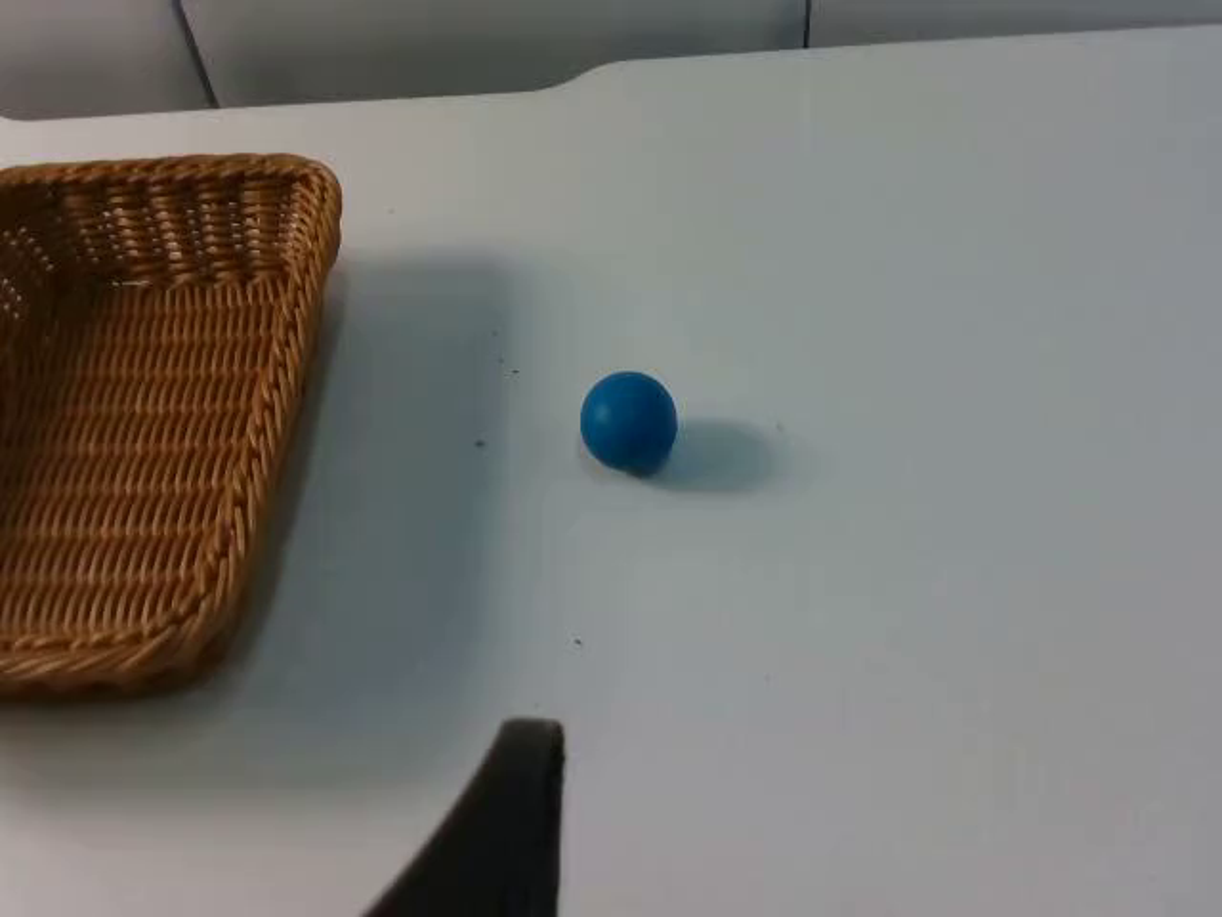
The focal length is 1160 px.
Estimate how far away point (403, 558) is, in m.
0.471
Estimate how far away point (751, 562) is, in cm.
45.6
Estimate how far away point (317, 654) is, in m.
0.444
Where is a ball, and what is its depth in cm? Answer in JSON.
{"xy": [629, 423], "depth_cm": 46.5}
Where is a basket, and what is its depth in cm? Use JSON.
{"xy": [134, 409], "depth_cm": 52.8}
